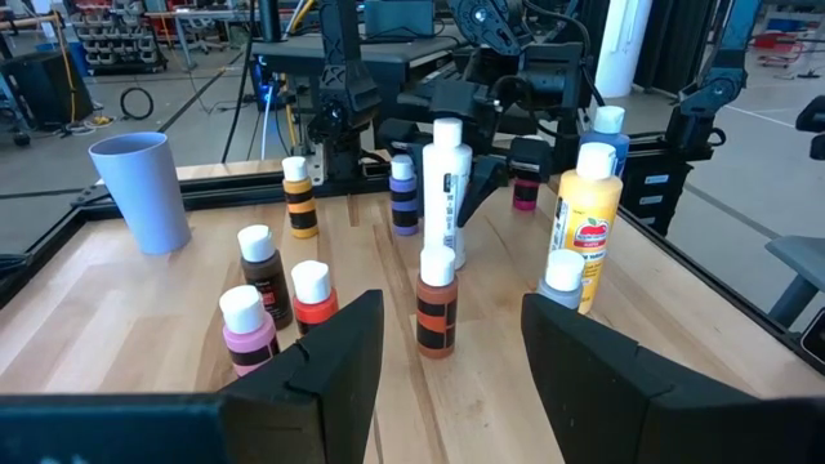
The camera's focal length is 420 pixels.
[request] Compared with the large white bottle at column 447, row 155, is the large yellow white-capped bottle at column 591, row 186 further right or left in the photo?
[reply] right
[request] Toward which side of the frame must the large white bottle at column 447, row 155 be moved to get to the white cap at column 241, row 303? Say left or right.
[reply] left
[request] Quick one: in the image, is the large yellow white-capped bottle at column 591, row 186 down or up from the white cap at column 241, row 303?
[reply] up
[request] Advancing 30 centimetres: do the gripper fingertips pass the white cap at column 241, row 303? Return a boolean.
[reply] true
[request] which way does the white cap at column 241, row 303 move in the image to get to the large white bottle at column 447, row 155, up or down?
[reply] up
